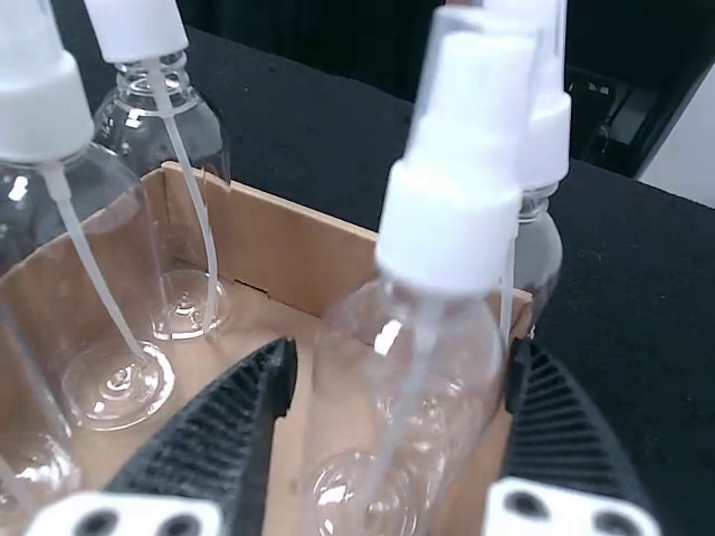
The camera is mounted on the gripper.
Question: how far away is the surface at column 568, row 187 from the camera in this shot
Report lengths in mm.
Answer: The surface at column 568, row 187 sits 306 mm from the camera.

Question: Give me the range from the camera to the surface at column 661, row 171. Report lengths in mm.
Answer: The z-distance from the camera to the surface at column 661, row 171 is 1388 mm.

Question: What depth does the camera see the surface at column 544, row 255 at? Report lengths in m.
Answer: Relative to the camera, the surface at column 544, row 255 sits at a depth of 0.144 m.

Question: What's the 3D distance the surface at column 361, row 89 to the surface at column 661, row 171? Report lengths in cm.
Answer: From the surface at column 361, row 89 to the surface at column 661, row 171 it is 134.0 cm.

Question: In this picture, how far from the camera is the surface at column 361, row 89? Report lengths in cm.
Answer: The distance between the lens and the surface at column 361, row 89 is 35.2 cm.

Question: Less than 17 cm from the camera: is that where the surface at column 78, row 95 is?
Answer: yes

